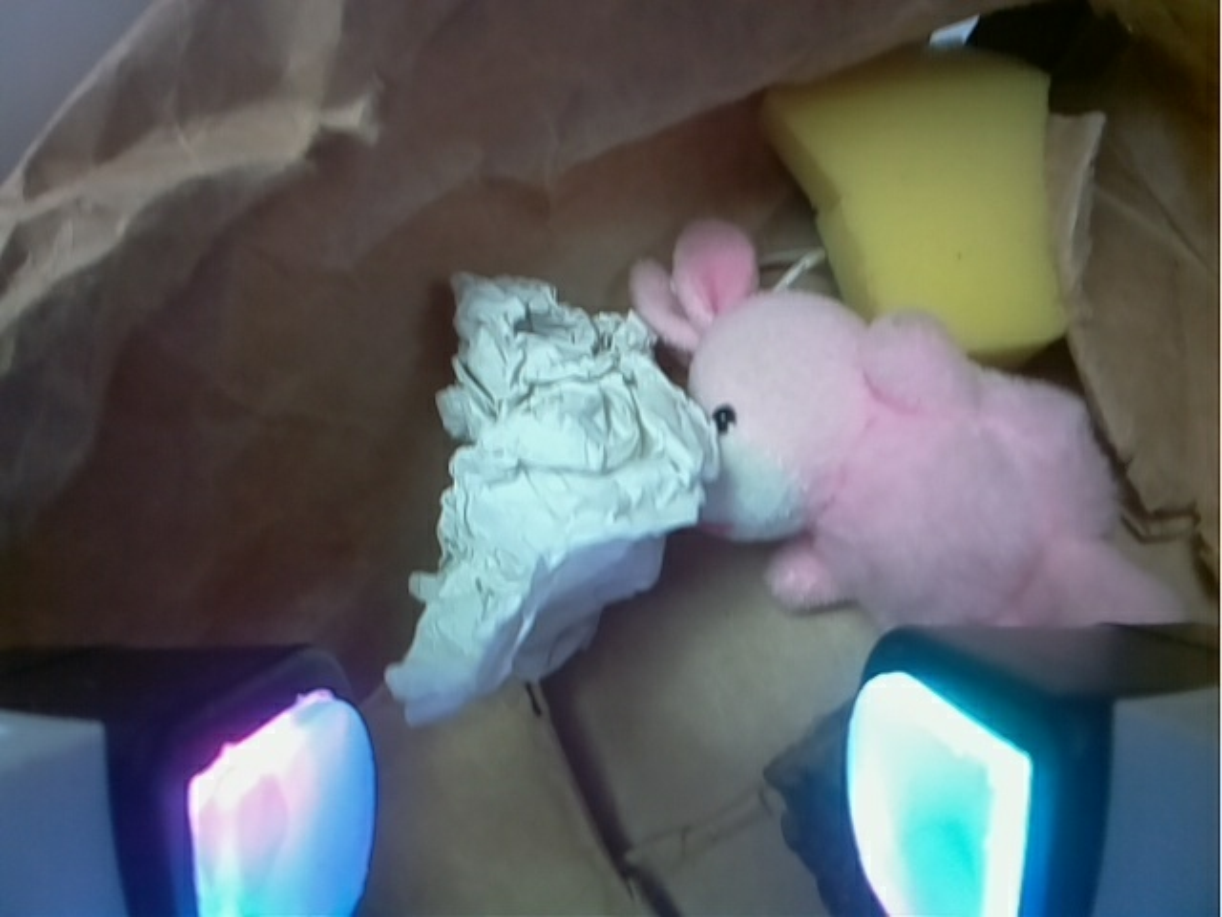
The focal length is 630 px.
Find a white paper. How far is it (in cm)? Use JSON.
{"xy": [554, 476], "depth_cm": 8.8}
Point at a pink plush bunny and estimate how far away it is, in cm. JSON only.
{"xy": [919, 467], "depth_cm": 8.3}
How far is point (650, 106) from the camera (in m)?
0.101
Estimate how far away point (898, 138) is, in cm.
9.8
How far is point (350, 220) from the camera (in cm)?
9.9
